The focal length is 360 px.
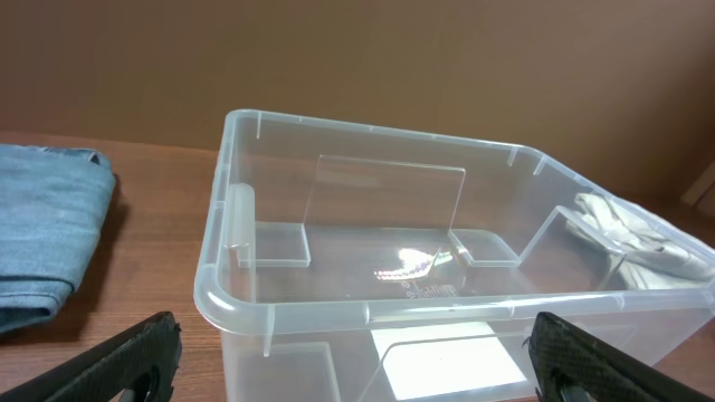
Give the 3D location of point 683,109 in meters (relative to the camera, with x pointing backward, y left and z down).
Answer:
(-0.731, -0.664, -0.189)

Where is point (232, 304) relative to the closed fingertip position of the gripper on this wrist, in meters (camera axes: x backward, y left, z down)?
(-0.053, 0.050, 0.008)

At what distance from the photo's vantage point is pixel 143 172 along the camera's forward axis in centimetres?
47.9

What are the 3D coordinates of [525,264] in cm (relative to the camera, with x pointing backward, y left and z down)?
(-45.9, -21.4, 7.8)

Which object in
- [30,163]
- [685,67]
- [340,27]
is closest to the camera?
[30,163]

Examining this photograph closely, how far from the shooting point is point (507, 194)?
19.26 inches

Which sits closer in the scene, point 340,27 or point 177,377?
point 177,377

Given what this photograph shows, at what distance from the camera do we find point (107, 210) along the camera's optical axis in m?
0.395

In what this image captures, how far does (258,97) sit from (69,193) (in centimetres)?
28.7

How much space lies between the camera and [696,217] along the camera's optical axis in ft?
2.595

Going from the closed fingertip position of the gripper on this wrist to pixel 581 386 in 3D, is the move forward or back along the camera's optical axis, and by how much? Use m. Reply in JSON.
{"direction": "back", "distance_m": 0.019}

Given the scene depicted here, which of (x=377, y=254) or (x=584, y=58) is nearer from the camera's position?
(x=377, y=254)

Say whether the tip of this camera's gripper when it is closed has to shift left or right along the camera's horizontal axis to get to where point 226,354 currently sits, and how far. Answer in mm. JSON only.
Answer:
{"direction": "left", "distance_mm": 60}

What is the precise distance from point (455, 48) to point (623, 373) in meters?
0.580

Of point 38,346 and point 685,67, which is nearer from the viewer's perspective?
point 38,346

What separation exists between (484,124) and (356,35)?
0.929ft

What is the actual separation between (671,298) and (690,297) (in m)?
0.019

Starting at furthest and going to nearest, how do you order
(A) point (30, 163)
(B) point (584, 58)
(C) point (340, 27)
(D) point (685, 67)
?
(D) point (685, 67) > (B) point (584, 58) > (C) point (340, 27) > (A) point (30, 163)

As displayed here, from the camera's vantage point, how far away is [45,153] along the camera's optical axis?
0.362 metres

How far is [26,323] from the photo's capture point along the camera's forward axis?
0.245 metres

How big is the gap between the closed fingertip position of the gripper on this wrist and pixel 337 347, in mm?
87

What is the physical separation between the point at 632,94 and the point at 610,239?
486mm

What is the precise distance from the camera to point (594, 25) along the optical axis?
59.0 centimetres

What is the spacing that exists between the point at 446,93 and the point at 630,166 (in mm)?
503

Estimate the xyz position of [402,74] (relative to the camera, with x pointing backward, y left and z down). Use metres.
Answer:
(-0.572, -0.071, -0.203)

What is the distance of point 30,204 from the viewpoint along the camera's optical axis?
31.2 cm

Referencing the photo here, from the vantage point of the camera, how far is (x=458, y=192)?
18.60 inches
